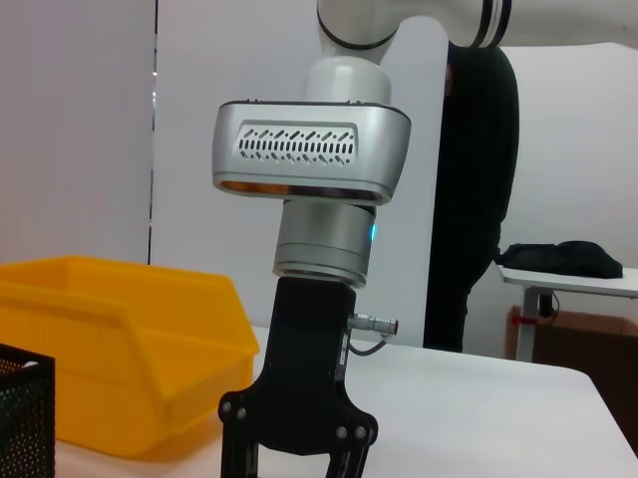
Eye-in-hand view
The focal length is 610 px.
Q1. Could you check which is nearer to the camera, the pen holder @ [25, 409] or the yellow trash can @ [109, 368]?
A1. pen holder

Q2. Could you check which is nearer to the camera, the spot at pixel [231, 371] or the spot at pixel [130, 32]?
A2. spot at pixel [231, 371]

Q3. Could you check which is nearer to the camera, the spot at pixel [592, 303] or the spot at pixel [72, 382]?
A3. spot at pixel [72, 382]

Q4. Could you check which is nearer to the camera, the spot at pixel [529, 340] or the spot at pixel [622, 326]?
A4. spot at pixel [529, 340]

